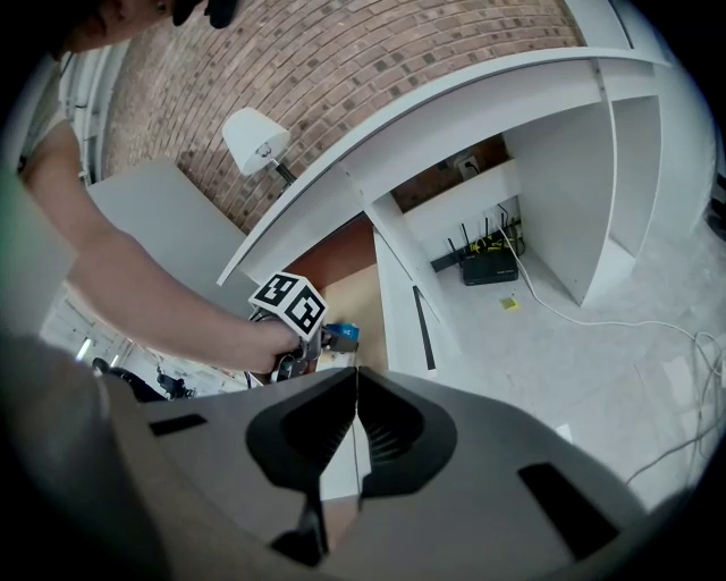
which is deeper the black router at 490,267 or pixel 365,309 The black router at 490,267
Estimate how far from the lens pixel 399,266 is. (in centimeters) 31.6 cm
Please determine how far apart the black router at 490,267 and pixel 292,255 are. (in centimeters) 81.7 cm
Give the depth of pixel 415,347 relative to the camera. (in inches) 9.5 in
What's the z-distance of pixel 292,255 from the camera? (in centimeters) 32.5 cm
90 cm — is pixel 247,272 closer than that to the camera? Yes
